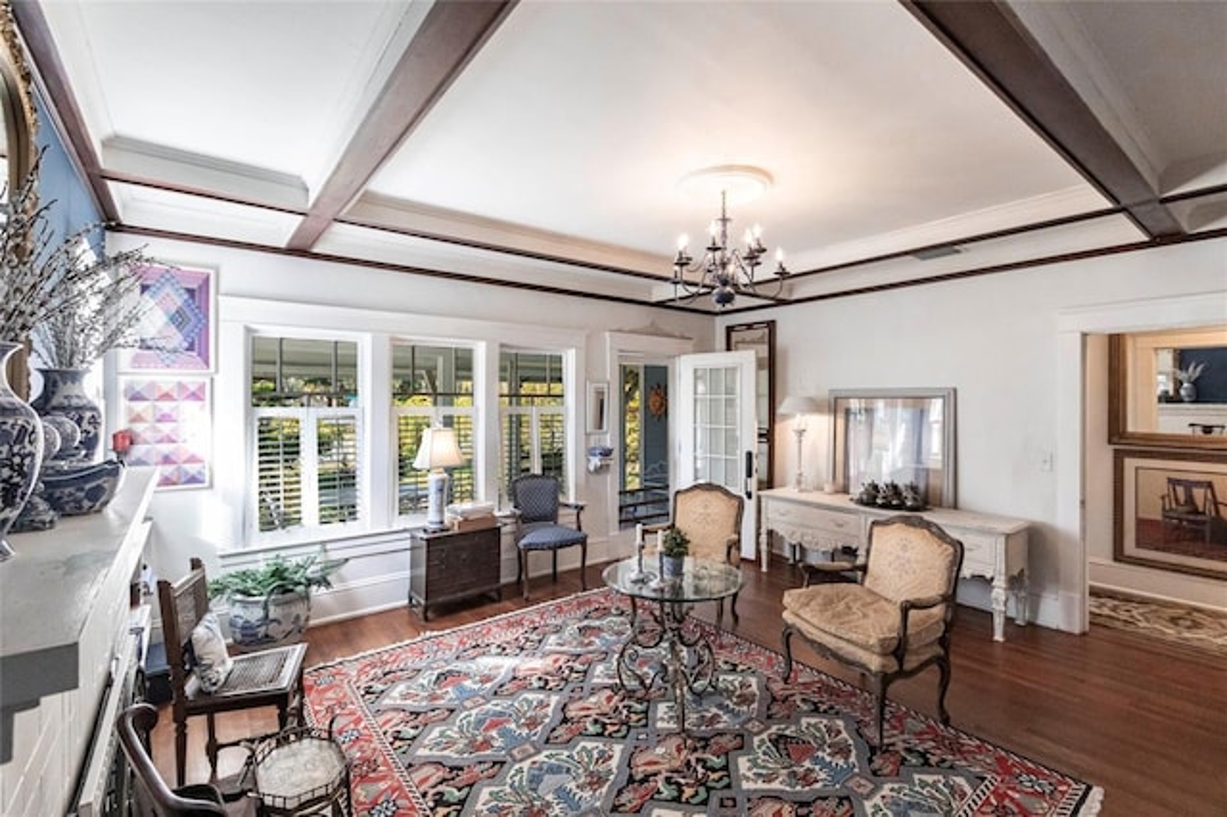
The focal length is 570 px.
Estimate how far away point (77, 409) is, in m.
1.424
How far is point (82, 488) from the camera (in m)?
1.347
